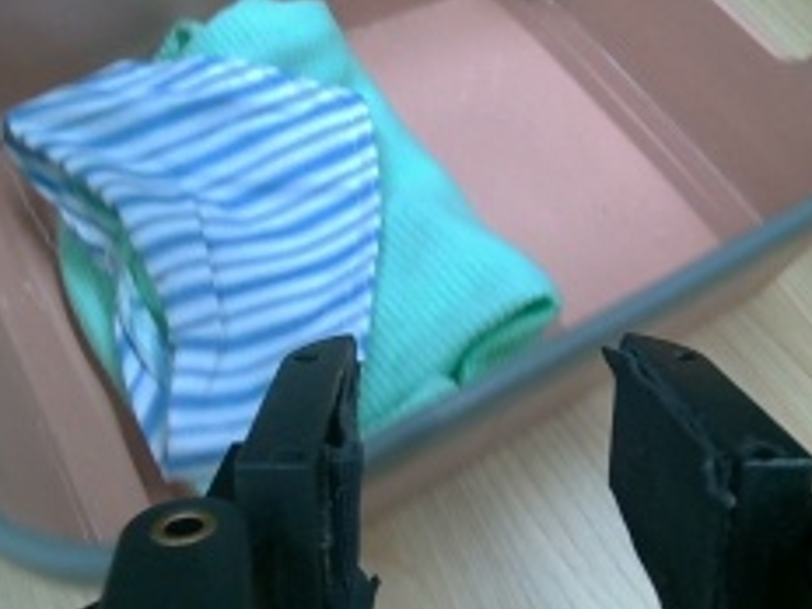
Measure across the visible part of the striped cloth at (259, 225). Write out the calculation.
True size: about 8.3 cm
Endpoints: (116, 293), (375, 170)
Apparent size = sqrt((375 - 116)^2 + (293 - 170)^2) = 287 px
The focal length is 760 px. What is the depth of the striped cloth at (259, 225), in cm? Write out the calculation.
Depth = focal length * true size / apparent size = 760 * 8.3 / 287 = 22.0 cm
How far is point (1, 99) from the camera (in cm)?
24.7
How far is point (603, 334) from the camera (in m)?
0.152
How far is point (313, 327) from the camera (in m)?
0.211
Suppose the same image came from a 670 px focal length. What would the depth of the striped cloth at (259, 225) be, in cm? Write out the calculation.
Depth = focal length * true size / apparent size = 670 * 8.3 / 287 = 19.4 cm
